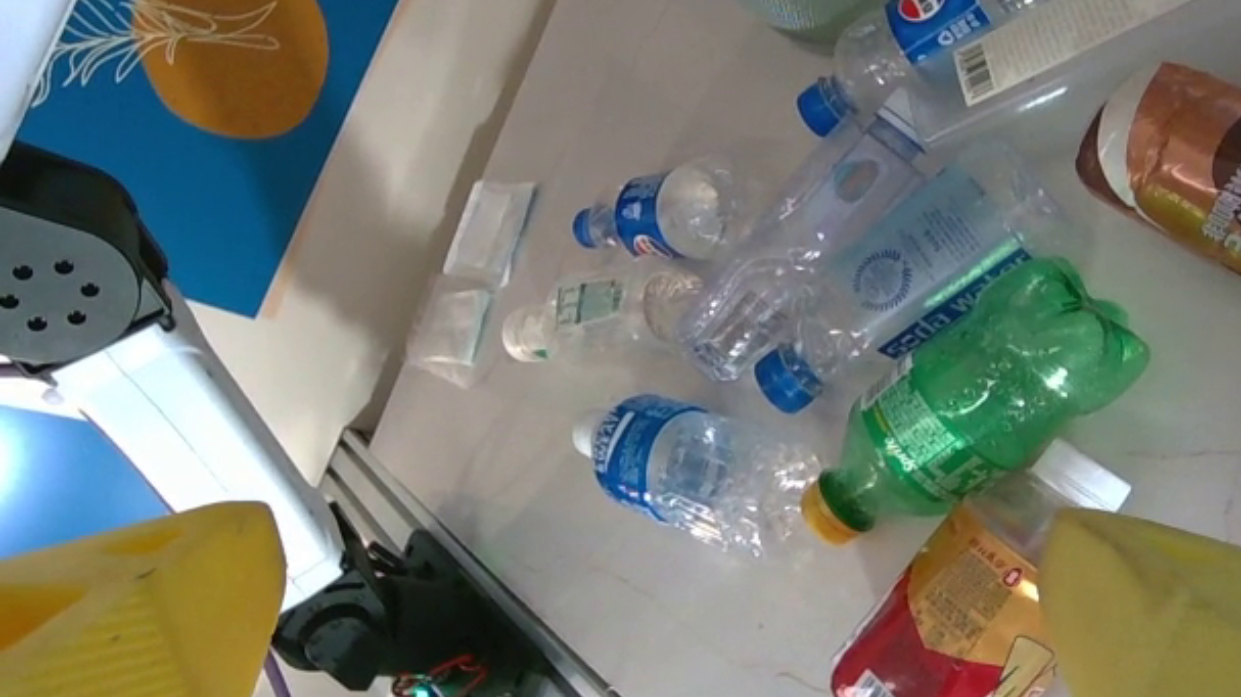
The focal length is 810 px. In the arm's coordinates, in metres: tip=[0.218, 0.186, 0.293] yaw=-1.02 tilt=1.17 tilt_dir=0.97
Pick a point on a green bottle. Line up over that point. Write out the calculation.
Green bottle: pixel (1043, 354)
Where the gripper would land: (1234, 664)
Offset right in the picture ≈ -0.018 m
Offset up in the picture ≈ 0.102 m
Picture right, in the arm's axes = (cos(yaw), sin(yaw)) = (cos(-1.02), sin(-1.02)) = (0.523, -0.852)
Picture up, in the arm's axes = (-sin(yaw), cos(yaw)) = (0.852, 0.523)
Move = offset right * picture right + offset up * picture up = -0.018 * (0.523, -0.852) + 0.102 * (0.852, 0.523) = (0.077, 0.069) m
New position = tip + move = (0.218, 0.186) + (0.077, 0.069) = (0.295, 0.255) m
Length of the move = sqrt(0.077^2 + 0.069^2) = 0.103 m
Already lined up (within 0.02 m)? 0.103 >= 0.02, so no
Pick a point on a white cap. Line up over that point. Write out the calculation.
White cap: pixel (1066, 471)
Where the gripper would land: (1234, 664)
Offset right in the picture ≈ -0.024 m
Offset up in the picture ≈ 0.062 m
Picture right, in the arm's axes = (cos(yaw), sin(yaw)) = (cos(-1.02), sin(-1.02)) = (0.523, -0.852)
Picture up, in the arm's axes = (-sin(yaw), cos(yaw)) = (0.852, 0.523)
Move = offset right * picture right + offset up * picture up = -0.024 * (0.523, -0.852) + 0.062 * (0.852, 0.523) = (0.040, 0.053) m
New position = tip + move = (0.218, 0.186) + (0.040, 0.053) = (0.258, 0.239) m
Length of the move = sqrt(0.040^2 + 0.053^2) = 0.066 m
Already lined up (within 0.02 m)? 0.066 >= 0.02, so no
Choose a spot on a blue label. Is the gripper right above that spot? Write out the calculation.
Blue label: pixel (937, 13)
Where the gripper would land: (1234, 664)
Offset right in the picture ≈ -0.026 m
Offset up in the picture ≈ 0.283 m
Picture right, in the arm's axes = (cos(yaw), sin(yaw)) = (cos(-1.02), sin(-1.02)) = (0.523, -0.852)
Picture up, in the arm's axes = (-sin(yaw), cos(yaw)) = (0.852, 0.523)
Move = offset right * picture right + offset up * picture up = -0.026 * (0.523, -0.852) + 0.283 * (0.852, 0.523) = (0.228, 0.170) m
New position = tip + move = (0.218, 0.186) + (0.228, 0.170) = (0.446, 0.356) m
Length of the move = sqrt(0.228^2 + 0.170^2) = 0.284 m
Lined up (within 0.02 m)? 0.284 >= 0.02, so no
